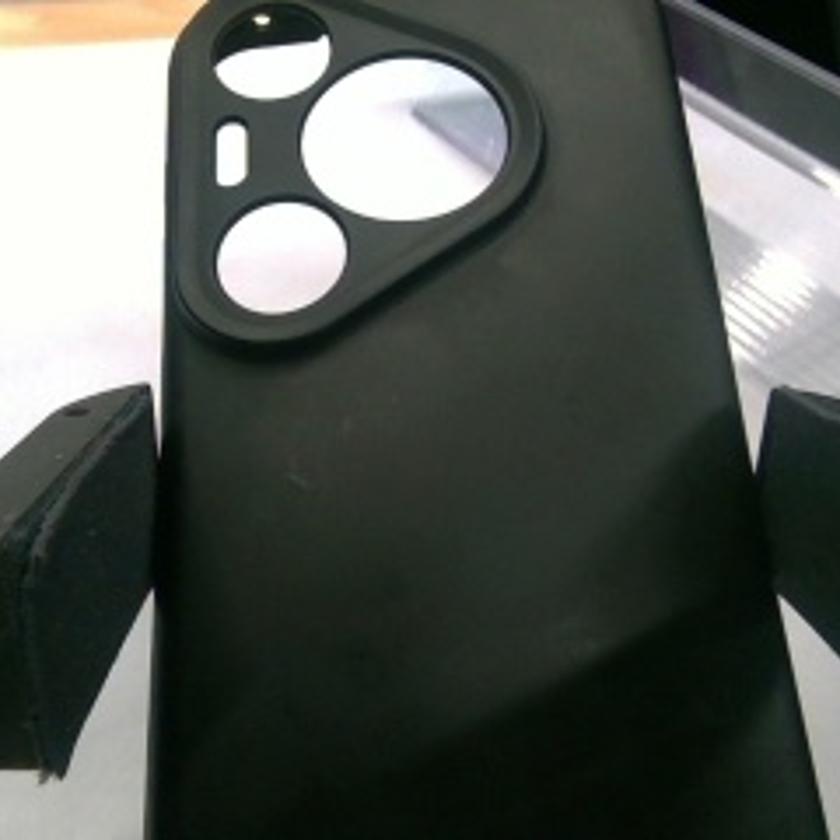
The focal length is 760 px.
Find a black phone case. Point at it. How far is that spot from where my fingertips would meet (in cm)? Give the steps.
Where the fingertips would meet: at (445, 433), depth ≈ 11.2 cm
Black phone case: at (474, 656), depth ≈ 8.4 cm
Ahead = object depth − fingertip depth = 8.4 − 11.2 = -2.8 cm
Right of the fingertips ≈ 0.1 cm
Down from the fingertips ≈ 2.4 cm
Distance = √(ahead² + right² + down²) = √((-2.8)² + 0.1² + 2.4²) = 3.7 cm
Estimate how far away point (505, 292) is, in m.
0.096
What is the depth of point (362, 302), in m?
0.095
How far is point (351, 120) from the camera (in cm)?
35.6
